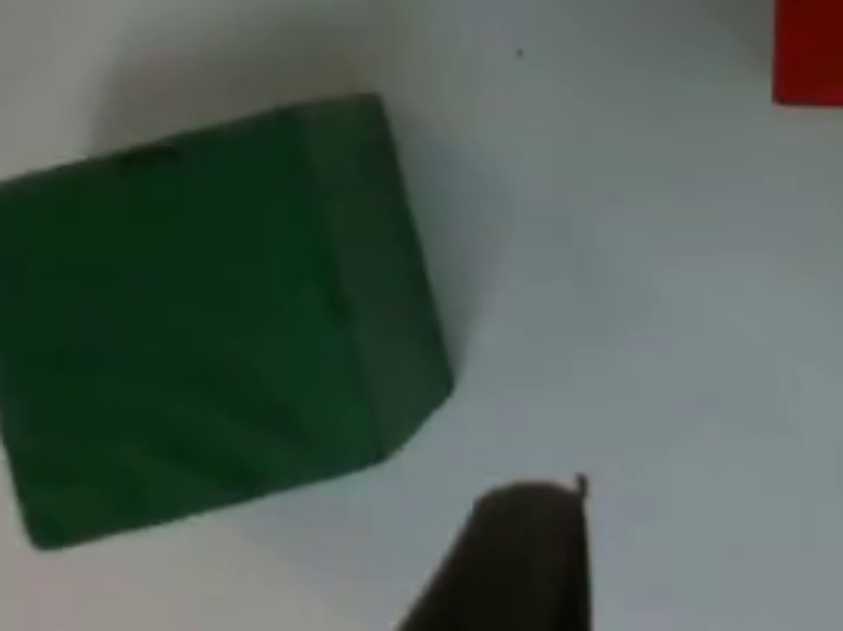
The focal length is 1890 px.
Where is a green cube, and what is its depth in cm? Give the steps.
Location: (206, 315)
Edges: (161, 143), (251, 498)
Span in pixels = √((251 - 161)² + (498 - 143)²) = 366 px
Physical span ≈ 4.8 cm
Depth = focal length × physical span / span in pixels = 1890 × 4.8 / 366 = 24.8 cm
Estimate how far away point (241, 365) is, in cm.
24.8
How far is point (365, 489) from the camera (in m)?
0.297
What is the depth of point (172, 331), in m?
0.248
